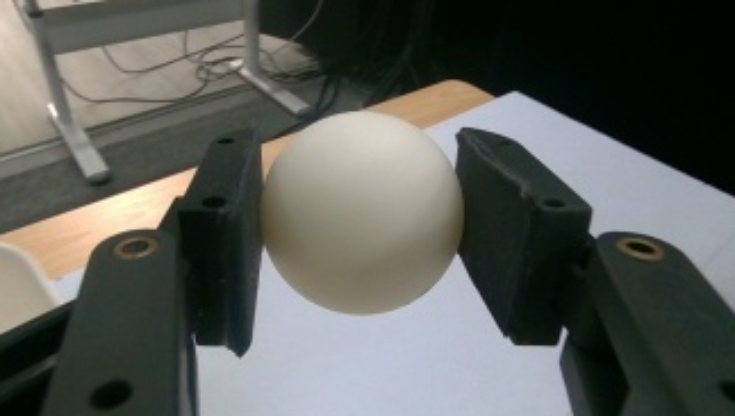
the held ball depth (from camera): 0.098 m
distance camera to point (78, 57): 2.184 m
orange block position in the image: Not found
